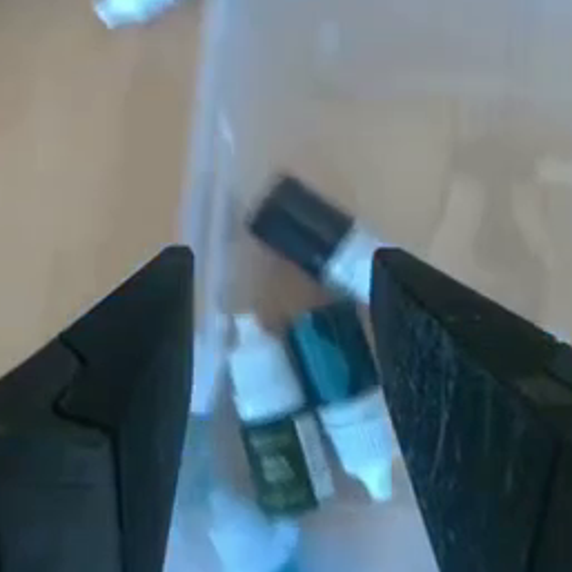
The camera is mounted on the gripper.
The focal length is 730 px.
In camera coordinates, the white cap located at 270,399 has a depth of 0.176 meters.
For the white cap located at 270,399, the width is 0.015 meters.
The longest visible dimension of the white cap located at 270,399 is 0.025 meters.
